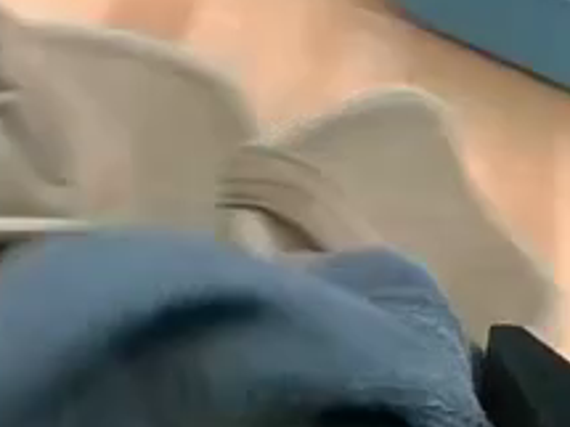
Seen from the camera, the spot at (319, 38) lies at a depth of 54.9 centimetres.
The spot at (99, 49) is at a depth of 44.8 centimetres.
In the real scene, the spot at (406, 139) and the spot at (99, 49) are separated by 16.8 centimetres, point to point.
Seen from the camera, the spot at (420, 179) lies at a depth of 46.4 centimetres.
